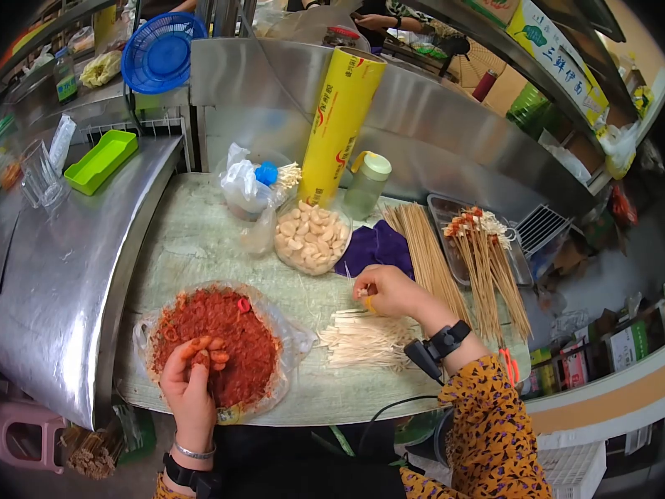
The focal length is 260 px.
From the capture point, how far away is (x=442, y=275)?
0.558 meters

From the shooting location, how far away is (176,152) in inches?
18.35

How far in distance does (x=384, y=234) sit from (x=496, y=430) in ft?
1.512

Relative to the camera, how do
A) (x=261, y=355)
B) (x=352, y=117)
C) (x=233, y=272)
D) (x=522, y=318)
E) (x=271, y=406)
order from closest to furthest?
(x=271, y=406) < (x=261, y=355) < (x=352, y=117) < (x=233, y=272) < (x=522, y=318)

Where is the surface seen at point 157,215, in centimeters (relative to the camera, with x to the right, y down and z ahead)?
(-38.6, -8.0, 46.6)

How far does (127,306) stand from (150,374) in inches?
6.44

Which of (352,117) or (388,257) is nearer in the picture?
(352,117)

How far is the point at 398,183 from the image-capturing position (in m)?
0.736

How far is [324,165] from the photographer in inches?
18.50

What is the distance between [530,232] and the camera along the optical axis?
90.0cm

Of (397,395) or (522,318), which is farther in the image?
(522,318)

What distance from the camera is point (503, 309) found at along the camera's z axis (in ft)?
1.976

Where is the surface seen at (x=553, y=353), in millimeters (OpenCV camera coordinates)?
(1638, 732, 1234)

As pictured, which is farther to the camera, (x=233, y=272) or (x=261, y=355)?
(x=233, y=272)

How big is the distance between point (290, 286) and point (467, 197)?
2.186 feet

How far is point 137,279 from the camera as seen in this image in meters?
0.379

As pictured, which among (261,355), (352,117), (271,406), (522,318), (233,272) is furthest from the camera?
(522,318)

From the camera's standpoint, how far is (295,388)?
368mm

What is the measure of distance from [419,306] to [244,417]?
0.290 m

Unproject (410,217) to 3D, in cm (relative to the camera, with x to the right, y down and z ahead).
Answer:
(19.6, -8.1, 62.2)

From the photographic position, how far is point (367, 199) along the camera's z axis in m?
0.602

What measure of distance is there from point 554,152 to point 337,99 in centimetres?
89.1

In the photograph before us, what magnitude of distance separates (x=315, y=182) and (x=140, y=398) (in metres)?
0.522
